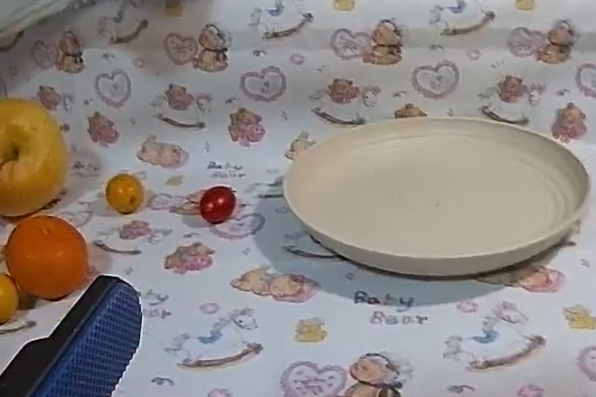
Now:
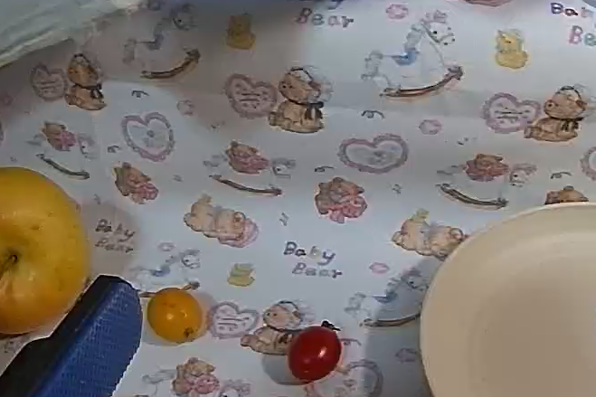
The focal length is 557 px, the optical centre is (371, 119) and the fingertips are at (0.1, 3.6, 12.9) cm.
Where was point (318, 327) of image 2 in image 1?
[219, 186]
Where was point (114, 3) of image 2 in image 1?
out of view
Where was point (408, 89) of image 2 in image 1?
[278, 31]
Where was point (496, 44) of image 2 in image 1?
out of view
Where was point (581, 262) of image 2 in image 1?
[418, 154]
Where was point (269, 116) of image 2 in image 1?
[192, 61]
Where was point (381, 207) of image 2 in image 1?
[274, 131]
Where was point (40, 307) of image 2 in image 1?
[31, 186]
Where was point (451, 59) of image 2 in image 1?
[305, 9]
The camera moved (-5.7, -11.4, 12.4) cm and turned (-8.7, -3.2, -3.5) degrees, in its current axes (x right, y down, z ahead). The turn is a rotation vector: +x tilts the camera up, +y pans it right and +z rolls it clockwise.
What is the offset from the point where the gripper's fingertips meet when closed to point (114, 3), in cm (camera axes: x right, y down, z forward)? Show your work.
Match in image 1: out of view, so can't triangulate
Depth: about 16.6 cm
Right of the camera: about -8.5 cm
Down from the camera: about -3.8 cm
Offset = (right, down, depth) - fingertips = (-8.5, -3.8, 16.6) - (0.1, 3.6, 12.9) = (-8.6, -7.4, 3.7) cm
Between the fingers? no
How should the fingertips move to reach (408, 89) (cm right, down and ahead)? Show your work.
Match in image 1: (278, 31)
Lens distortion: small
Without the rotation = (278, 31) rotated by (8.7, 3.2, 3.5) degrees = (315, -62)
Shift in y = -62 - 89 = -151 px
Pixels from centre = -62 - 119 = -181 px
Depth = (focal length * move down - pixels from centre * move ahead) / shift = (557 * (-11.4) - (-181) * 12.4) / (-151) = (-6349.8 - (-2244.4)) / (-151) = -4105.4 / (-151) = 27.2 cm
Right of the camera = (x - centre x) * depth / focal length = (408 - 371) * 27.2 / 557 = 1.8 cm
Down from the camera = (y - centre y) * depth / focal length = (89 - 119) * 27.2 / 557 = -1.5 cm
Offset = (right, down, depth) - fingertips = (1.8, -1.5, 27.2) - (0.1, 3.6, 12.9) = (1.7, -5.1, 14.3) cm
Between the fingers? no
